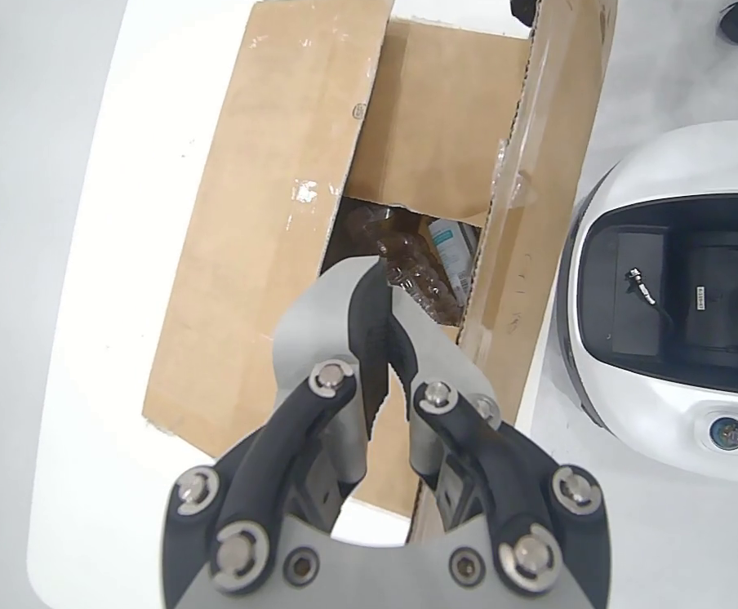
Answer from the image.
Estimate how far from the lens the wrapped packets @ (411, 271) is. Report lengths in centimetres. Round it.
About 36 cm.
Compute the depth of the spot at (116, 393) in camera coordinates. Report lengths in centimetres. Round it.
About 48 cm.
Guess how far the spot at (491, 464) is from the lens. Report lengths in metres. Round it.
About 0.07 m.
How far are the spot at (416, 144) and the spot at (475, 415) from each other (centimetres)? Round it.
About 23 cm.
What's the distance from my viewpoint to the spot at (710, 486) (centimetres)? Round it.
About 80 cm.
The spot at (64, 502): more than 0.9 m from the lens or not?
No.
